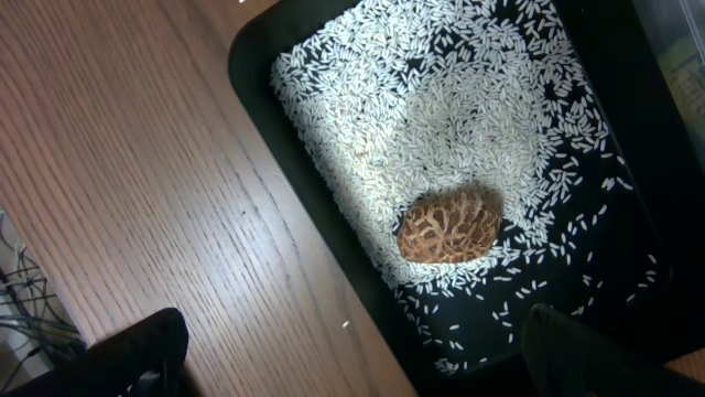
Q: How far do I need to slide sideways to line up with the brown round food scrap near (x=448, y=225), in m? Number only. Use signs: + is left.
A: -0.055
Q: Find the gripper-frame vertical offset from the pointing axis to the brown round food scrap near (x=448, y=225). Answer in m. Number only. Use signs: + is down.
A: 0.033
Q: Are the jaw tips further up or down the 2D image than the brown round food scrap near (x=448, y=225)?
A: down
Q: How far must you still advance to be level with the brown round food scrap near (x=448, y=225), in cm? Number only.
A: 10.9
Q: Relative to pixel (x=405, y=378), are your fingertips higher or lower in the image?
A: higher
